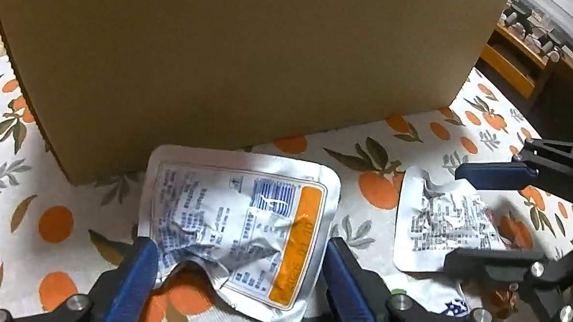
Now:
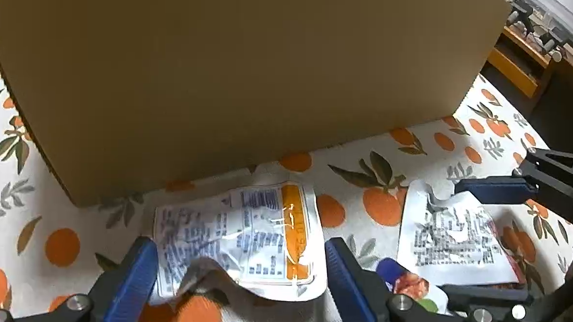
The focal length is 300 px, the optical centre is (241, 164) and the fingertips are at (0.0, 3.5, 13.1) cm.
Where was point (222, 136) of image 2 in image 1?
[218, 114]
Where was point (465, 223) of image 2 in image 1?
[462, 208]
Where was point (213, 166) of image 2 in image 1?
[209, 145]
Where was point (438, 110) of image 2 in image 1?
[434, 101]
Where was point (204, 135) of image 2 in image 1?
[200, 113]
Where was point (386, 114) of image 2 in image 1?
[382, 102]
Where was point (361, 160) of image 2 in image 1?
[356, 144]
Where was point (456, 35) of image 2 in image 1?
[451, 25]
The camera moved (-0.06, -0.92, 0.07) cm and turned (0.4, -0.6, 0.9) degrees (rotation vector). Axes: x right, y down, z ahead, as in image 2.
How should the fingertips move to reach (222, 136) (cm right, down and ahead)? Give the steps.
Match in image 1: (218, 114)
Lens distortion: small
With the camera's turn undone = (218, 114) rotated by (-0.4, 0.6, -0.9) degrees = (220, 117)
Disparity in y = 117 - 136 = -19 px
Pixels from centre = 117 - 164 = -47 px
Depth = (focal length * move down - pixels from centre * move ahead) / disparity = (300 * (-0.92) - (-47) * 0.07) / (-19) = (-276 - (-3.29)) / (-19) = -272.71 / (-19) = 14.4 cm
Right of the camera = (x - centre x) * depth / focal length = (222 - 241) * 14.4 / 300 = -0.9 cm
Down from the camera = (y - centre y) * depth / focal length = (136 - 164) * 14.4 / 300 = -1.3 cm
From the fingertips = (right, down, depth) - fingertips = (-0.9, -1.3, 14.4) - (0.0, 3.5, 13.1) = (-0.9, -4.8, 1.3) cm
Would the fingertips close on that exact spot? no
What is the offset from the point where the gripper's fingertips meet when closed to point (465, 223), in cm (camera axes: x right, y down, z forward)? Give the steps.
Match in image 1: (462, 208)
Lens distortion: too large to triangulate
Depth by eye: about 12.4 cm
Right of the camera: about 11.9 cm
Down from the camera: about 3.1 cm
From the fingertips = (right, down, depth) - fingertips = (11.9, 3.1, 12.4) - (0.0, 3.5, 13.1) = (11.9, -0.4, -0.7) cm
Would the fingertips close on that exact spot? no
